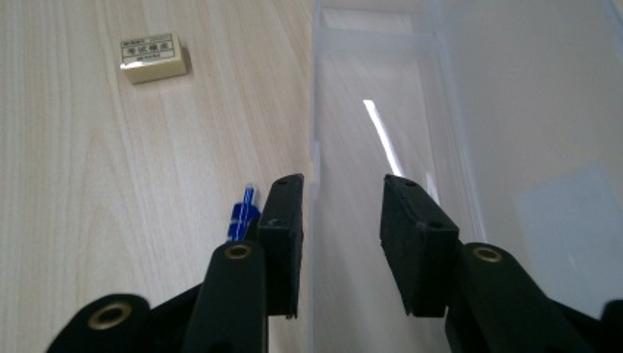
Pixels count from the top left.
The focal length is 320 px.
Operator: Which 3D move takes the small yellowish labelled block seen at 152,58 to the blue pen seen at 241,215, stated as camera left/right, up/down and forward/back distances? I need it in cm. Positive means right and up and forward.
Robot: [5.5, -8.2, -2.7]
Operator: Can you confirm whether the small yellowish labelled block seen at 152,58 is wider than 1.1 cm? (Y/N)
Robot: Y
